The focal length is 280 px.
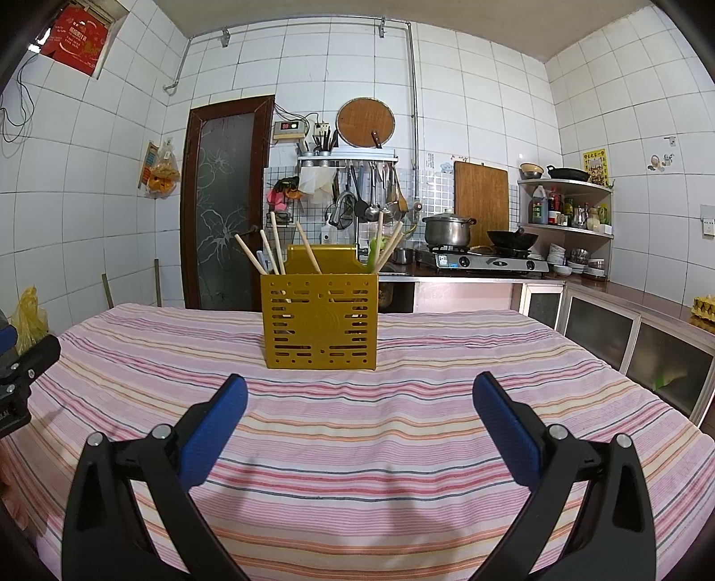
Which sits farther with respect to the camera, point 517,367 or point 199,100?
point 199,100

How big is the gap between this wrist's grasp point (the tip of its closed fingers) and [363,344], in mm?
239

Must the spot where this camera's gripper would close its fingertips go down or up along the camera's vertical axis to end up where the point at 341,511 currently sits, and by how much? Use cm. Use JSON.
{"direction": "down", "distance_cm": 11.7}

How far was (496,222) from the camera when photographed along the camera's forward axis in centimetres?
169.3

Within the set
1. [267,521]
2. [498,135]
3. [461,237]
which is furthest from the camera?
[498,135]

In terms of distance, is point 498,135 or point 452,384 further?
point 498,135

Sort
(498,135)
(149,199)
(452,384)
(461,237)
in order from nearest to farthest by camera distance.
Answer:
(452,384) < (461,237) < (149,199) < (498,135)

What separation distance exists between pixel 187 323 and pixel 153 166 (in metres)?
1.642

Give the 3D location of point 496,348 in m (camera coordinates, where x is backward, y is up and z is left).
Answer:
(-0.410, -0.092, -0.229)

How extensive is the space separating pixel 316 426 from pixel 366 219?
1.409 metres

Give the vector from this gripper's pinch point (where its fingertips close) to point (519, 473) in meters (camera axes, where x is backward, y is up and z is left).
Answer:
(0.070, -0.018, -0.047)

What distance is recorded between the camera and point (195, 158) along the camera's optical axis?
149.8 centimetres

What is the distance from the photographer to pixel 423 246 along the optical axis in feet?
5.164

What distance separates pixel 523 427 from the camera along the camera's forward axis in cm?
6.6

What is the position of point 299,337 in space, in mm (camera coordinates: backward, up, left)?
(-356, -58, 79)

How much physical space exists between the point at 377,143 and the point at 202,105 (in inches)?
51.65

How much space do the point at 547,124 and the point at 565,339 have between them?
226.2cm

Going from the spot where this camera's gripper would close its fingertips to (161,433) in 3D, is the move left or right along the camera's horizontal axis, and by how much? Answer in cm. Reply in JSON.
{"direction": "left", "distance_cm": 6.0}

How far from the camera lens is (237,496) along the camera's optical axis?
0.149 m

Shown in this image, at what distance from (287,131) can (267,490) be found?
5.907 ft

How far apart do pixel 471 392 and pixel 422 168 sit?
1.622 metres

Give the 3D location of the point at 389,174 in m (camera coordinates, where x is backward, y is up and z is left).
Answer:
(-1.569, 0.726, -0.185)

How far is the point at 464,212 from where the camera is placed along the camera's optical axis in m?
1.667

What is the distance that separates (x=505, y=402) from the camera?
0.079 m

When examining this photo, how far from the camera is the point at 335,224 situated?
5.095 ft

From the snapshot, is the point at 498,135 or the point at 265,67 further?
the point at 498,135

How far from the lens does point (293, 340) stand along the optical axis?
1.169 ft
